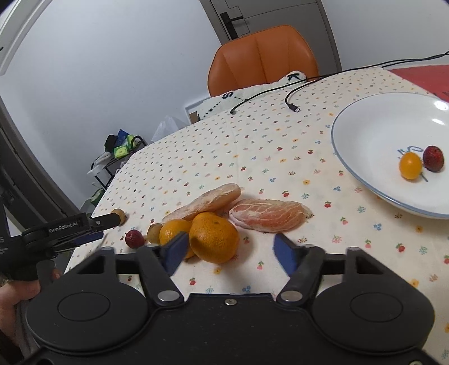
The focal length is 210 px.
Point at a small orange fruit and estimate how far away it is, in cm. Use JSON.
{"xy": [212, 236], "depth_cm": 16.3}
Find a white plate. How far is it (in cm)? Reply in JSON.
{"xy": [381, 127], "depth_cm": 20.0}
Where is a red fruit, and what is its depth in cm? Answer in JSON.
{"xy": [134, 240], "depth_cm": 23.1}
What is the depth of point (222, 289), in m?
0.159
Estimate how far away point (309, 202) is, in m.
0.190
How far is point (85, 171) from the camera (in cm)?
203.5
